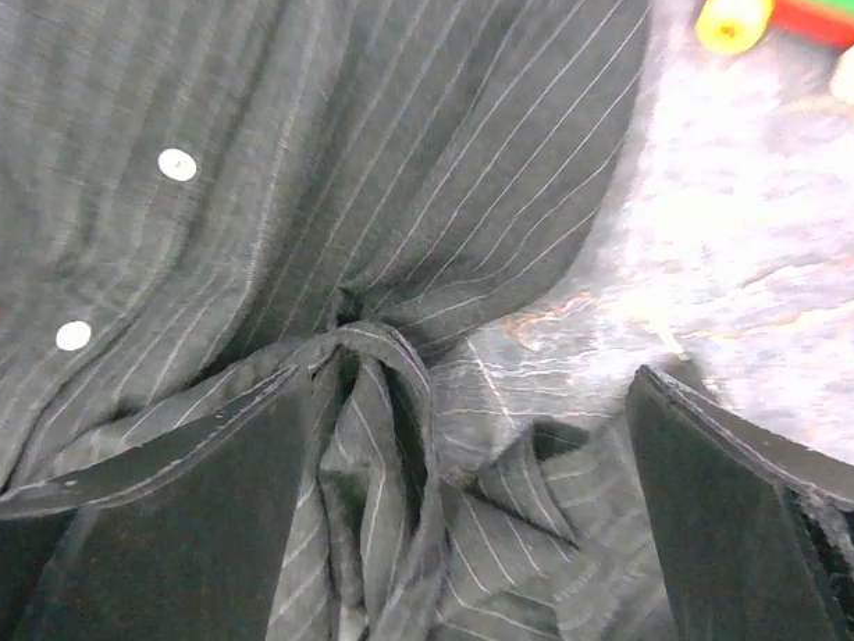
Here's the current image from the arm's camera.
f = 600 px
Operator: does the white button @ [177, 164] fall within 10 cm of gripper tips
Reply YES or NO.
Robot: NO
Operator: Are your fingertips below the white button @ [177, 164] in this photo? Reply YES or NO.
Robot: YES
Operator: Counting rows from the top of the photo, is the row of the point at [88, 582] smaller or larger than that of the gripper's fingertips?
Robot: larger
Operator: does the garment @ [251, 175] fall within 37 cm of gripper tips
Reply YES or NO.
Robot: YES
